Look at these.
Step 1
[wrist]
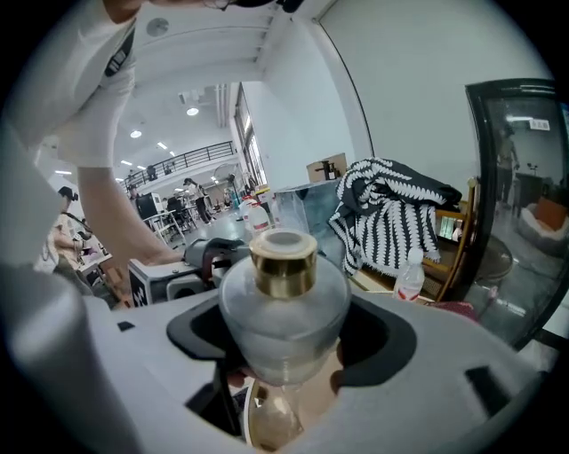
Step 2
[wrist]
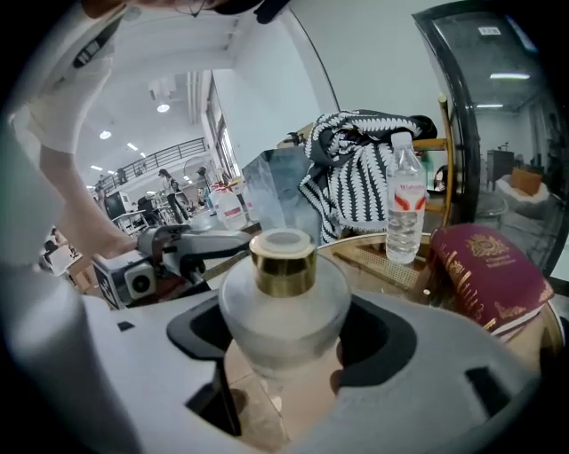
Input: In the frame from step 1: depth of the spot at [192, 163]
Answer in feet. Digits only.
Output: 19.1
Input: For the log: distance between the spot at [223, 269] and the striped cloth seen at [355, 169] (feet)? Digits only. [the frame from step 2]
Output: 4.2
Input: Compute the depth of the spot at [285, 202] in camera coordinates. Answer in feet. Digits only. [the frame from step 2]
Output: 2.6
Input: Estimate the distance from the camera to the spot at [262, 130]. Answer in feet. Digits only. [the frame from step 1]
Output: 8.0
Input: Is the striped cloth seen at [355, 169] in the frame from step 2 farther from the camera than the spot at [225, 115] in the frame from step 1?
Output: no
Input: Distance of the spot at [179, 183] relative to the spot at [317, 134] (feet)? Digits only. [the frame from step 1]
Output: 24.4
